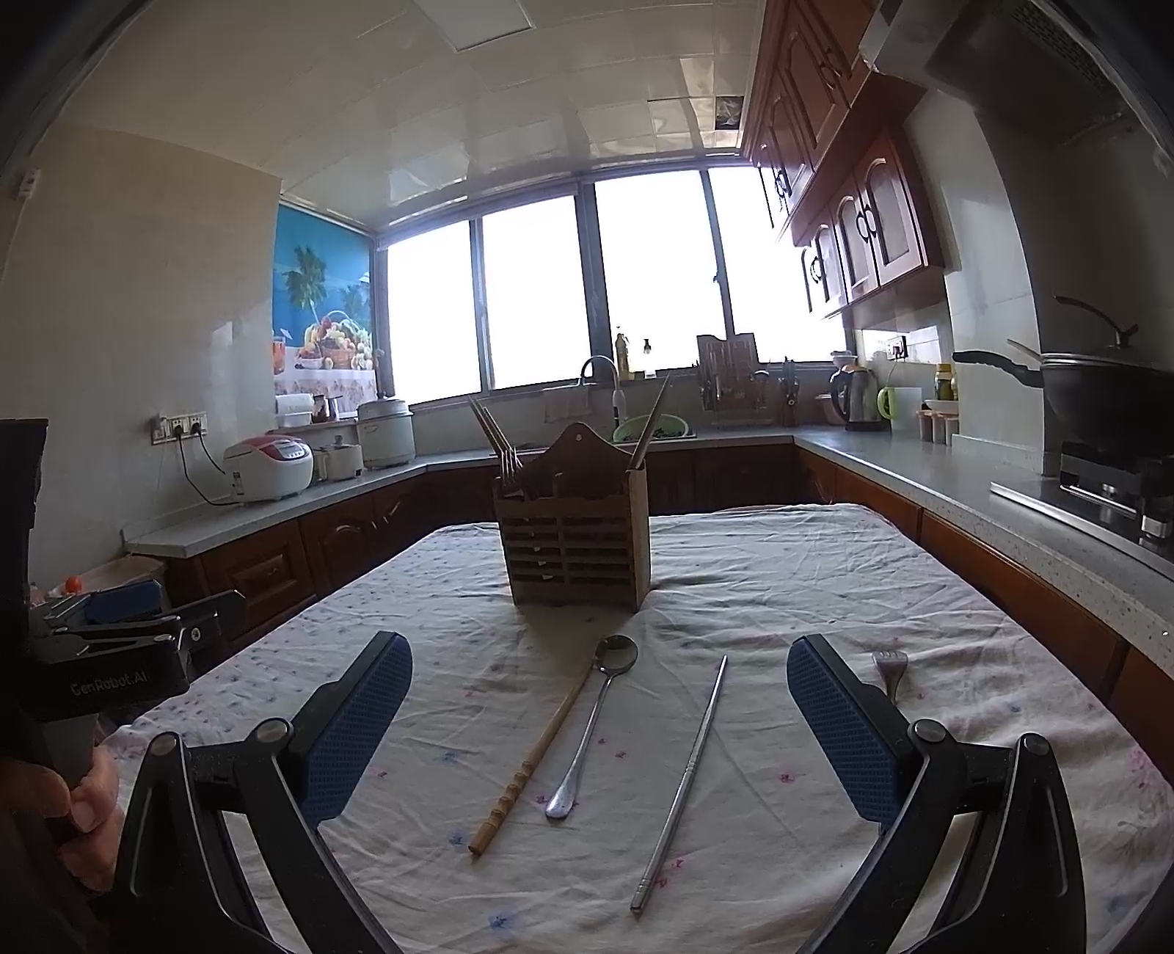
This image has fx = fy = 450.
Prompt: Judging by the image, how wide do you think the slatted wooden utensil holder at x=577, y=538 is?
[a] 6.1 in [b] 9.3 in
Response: [a] 6.1 in

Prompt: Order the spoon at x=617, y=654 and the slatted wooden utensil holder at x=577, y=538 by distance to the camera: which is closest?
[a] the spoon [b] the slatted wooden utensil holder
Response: [a] the spoon

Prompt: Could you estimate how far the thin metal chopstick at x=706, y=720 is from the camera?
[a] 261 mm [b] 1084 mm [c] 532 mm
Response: [a] 261 mm

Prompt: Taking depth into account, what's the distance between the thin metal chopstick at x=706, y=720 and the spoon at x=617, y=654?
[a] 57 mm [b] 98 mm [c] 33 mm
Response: [b] 98 mm

